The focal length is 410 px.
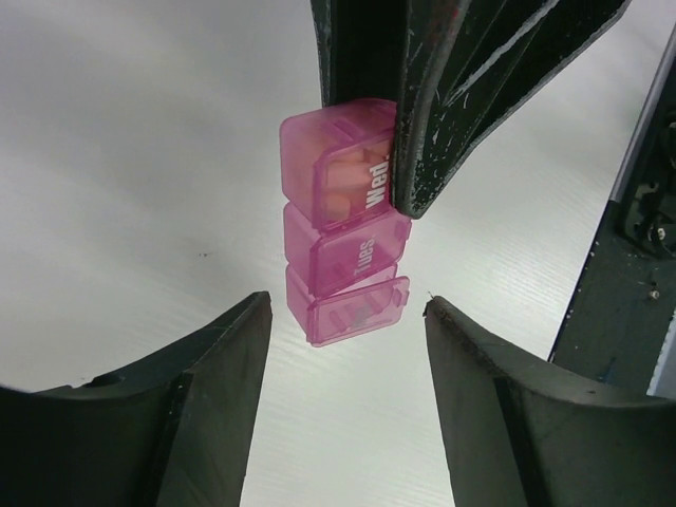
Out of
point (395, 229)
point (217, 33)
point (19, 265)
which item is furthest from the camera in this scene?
point (217, 33)

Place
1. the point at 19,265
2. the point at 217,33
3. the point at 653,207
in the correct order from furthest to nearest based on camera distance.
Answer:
the point at 653,207 → the point at 217,33 → the point at 19,265

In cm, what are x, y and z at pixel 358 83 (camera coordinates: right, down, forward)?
(0.4, -4.9, 11.9)

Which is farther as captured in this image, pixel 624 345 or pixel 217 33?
pixel 624 345

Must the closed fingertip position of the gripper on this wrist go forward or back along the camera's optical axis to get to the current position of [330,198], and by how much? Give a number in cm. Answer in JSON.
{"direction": "back", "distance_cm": 4.2}

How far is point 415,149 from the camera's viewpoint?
10.4cm

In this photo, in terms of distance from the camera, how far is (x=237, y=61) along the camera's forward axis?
23.1cm

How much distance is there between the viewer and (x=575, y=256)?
33.0cm

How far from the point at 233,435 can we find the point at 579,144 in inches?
13.24

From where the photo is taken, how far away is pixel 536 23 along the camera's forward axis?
9.6cm

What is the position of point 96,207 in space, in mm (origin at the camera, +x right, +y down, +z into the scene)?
(-127, -24, 210)

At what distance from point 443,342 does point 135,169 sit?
0.182 meters

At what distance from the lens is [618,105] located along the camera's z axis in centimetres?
33.9

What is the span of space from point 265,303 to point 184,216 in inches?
4.16

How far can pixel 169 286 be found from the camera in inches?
8.84

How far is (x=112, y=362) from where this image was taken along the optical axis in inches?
8.52

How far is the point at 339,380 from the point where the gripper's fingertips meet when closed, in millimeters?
130

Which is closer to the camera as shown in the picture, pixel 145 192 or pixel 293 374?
pixel 145 192

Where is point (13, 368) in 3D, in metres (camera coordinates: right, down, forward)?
(-0.163, 0.056, 0.201)

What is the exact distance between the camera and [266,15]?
0.771 feet

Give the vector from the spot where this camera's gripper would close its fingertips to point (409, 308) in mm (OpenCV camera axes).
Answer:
(43, 18, 129)

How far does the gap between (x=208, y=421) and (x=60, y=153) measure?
183 millimetres

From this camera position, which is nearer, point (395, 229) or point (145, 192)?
point (395, 229)

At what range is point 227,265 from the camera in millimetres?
235

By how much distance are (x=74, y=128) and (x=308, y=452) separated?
226 millimetres

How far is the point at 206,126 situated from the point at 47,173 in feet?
0.267

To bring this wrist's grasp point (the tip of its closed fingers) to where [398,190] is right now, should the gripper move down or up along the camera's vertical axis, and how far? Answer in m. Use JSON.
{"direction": "up", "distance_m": 0.037}
